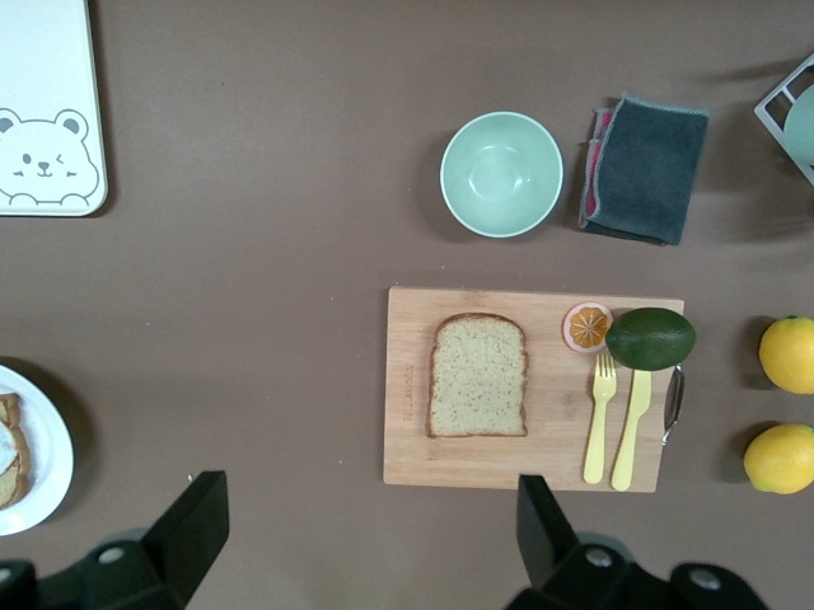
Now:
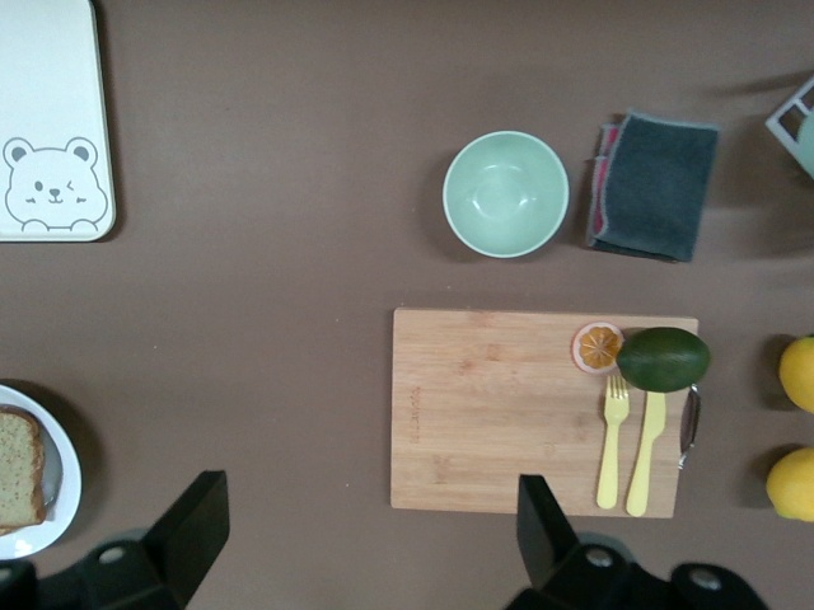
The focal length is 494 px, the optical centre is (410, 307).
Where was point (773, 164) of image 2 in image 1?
[760, 150]
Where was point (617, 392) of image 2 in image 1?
[605, 370]
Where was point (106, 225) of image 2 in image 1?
[97, 200]
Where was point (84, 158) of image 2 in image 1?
[74, 130]
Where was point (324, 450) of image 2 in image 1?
[318, 427]
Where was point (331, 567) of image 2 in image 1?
[323, 542]
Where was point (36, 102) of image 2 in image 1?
[23, 71]
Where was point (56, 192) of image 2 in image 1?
[45, 165]
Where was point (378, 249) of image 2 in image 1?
[373, 228]
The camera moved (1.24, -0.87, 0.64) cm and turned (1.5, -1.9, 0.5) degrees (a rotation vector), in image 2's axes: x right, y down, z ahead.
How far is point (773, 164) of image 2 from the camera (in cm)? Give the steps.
In image 1: (760, 150)
Lens distortion: small
With the camera's turn undone = (760, 150) rotated by (-1.5, 1.9, -0.5) degrees = (781, 157)
Disparity in x = 781 - 773 = 8 px, too small to triangulate
Estimated depth ~ 51.2 cm
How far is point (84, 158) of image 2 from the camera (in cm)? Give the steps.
In image 1: (74, 130)
Lens distortion: small
With the camera's turn undone = (74, 130) rotated by (-1.5, 1.9, -0.5) degrees = (99, 151)
Disparity in x = 99 - 84 = 15 px
Pixels from centre = 99 - 410 = -311 px
Depth = (focal length * move right - pixels from centre * move ahead) / disparity = (494 * 1.24 - (-311) * 0.64) / 15 = (612.56 - (-199.04)) / 15 = 811.6 / 15 = 54.1 cm
